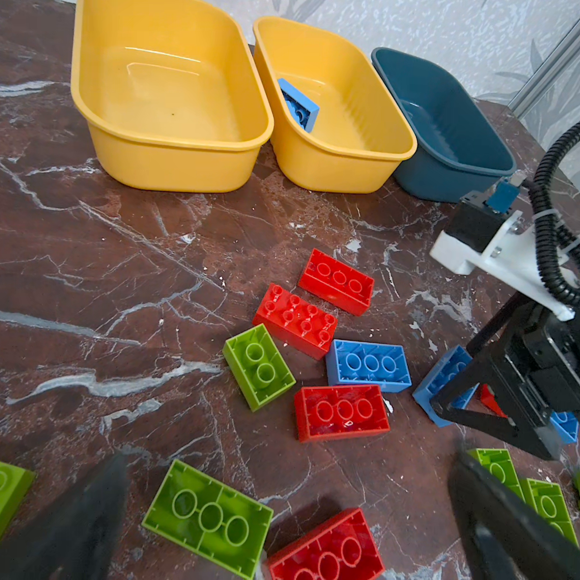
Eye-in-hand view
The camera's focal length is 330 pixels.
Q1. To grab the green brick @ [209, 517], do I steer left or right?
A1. left

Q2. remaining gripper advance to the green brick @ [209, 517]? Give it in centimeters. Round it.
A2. 5 cm

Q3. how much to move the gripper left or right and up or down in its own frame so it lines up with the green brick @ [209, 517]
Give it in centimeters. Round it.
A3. left by 4 cm; down by 10 cm

